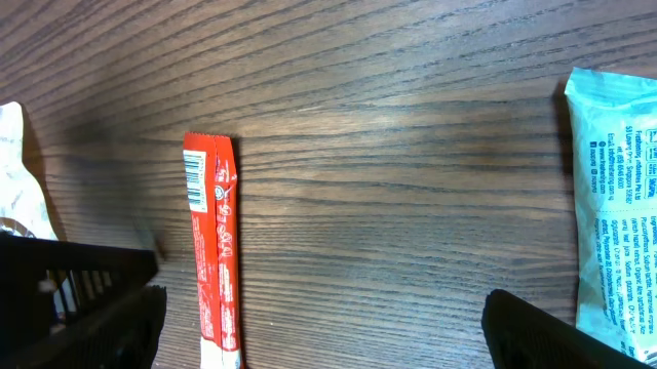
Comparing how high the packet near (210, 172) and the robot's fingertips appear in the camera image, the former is higher.
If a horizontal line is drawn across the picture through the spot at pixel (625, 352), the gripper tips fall above it.
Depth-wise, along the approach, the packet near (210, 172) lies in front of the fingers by 0.09 m.
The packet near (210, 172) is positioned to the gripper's left.
